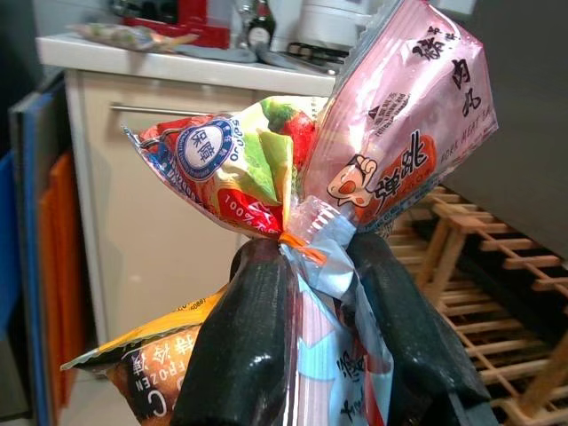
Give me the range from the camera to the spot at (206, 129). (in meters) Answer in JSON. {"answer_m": 0.095}
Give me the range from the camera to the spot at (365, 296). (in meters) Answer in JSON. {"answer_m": 0.072}
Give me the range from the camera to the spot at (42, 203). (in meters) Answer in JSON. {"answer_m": 0.573}
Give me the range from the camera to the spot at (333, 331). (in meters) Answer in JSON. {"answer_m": 0.074}
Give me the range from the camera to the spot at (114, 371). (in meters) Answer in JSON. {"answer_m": 0.091}
